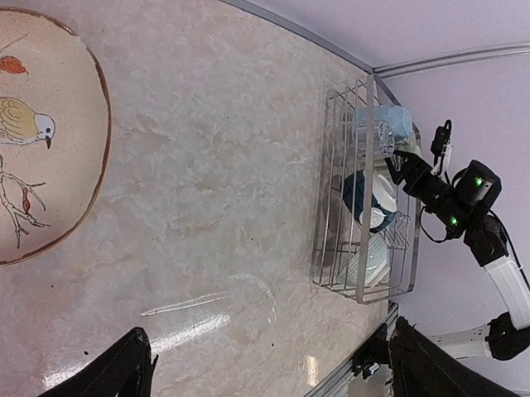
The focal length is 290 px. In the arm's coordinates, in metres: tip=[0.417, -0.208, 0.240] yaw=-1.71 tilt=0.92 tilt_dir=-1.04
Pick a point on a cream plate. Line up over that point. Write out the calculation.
Cream plate: at (54, 95)
Going straight down, the gripper lands at: (101, 263)
Error right in the picture ≈ -0.060 m
Error up in the picture ≈ 0.142 m
Picture right, in the arm's axes = (cos(yaw), sin(yaw)) = (cos(-1.71), sin(-1.71)) = (-0.139, -0.990)
Picture up, in the arm's axes = (-sin(yaw), cos(yaw)) = (0.990, -0.139)
Move = error right * picture right + error up * picture up = -0.060 * (-0.139, -0.990) + 0.142 * (0.990, -0.139) = (0.149, 0.040) m
New position = tip + move = (0.417, -0.208) + (0.149, 0.040) = (0.566, -0.168) m
Length of the move = sqrt(0.149^2 + 0.040^2) = 0.154 m
Lined up before moving (within 0.02 m)? 0.154 >= 0.02, so no
